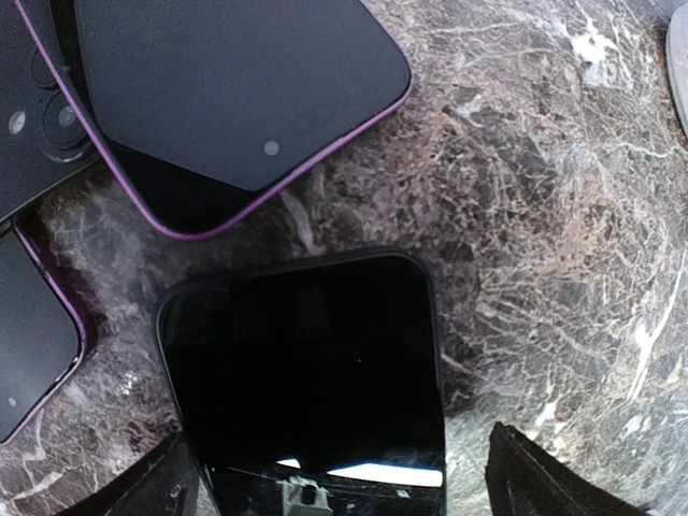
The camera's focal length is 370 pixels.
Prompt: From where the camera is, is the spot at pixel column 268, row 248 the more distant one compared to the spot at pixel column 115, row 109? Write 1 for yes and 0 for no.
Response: 1

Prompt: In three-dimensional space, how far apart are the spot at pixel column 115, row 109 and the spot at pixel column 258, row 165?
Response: around 3.3 cm

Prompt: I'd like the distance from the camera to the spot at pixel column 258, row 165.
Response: around 6.9 cm

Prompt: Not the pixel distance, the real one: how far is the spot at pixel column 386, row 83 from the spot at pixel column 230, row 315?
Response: around 6.7 cm

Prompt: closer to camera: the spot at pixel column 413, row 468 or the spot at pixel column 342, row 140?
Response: the spot at pixel column 342, row 140

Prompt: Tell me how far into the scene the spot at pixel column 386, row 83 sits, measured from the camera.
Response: around 7.7 cm

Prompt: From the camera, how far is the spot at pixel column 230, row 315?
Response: around 9.0 cm

